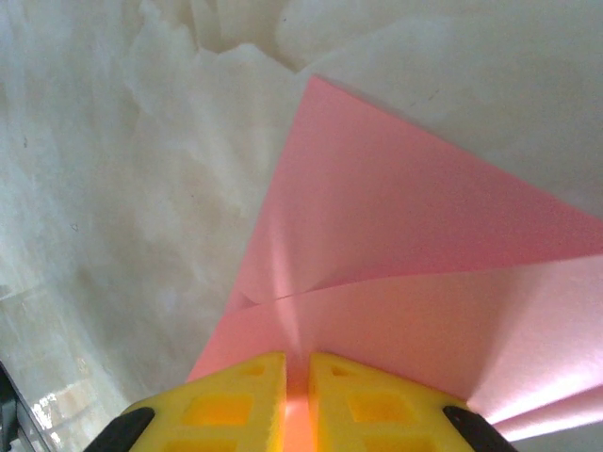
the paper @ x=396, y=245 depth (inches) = 3
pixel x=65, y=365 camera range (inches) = 8
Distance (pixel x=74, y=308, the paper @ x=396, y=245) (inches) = 7
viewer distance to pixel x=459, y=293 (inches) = 3
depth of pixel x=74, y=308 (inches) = 7
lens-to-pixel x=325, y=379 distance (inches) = 3
